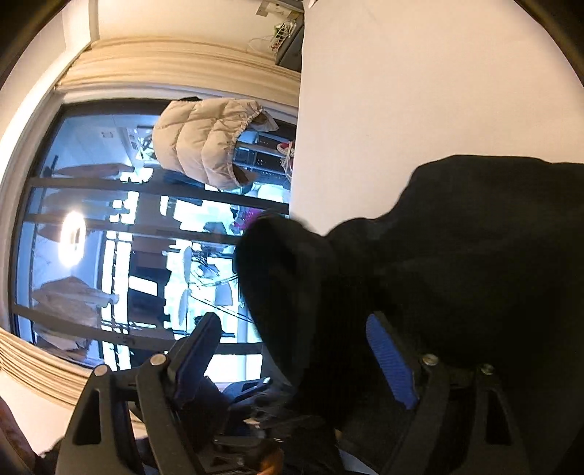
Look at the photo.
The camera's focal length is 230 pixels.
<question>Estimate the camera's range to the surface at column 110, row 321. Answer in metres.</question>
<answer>1.773 m</answer>
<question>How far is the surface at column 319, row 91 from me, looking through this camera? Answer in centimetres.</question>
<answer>40.6 cm</answer>
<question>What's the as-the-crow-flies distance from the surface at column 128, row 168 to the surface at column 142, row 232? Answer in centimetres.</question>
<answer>106.1 cm</answer>
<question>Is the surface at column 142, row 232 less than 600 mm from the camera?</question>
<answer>No</answer>
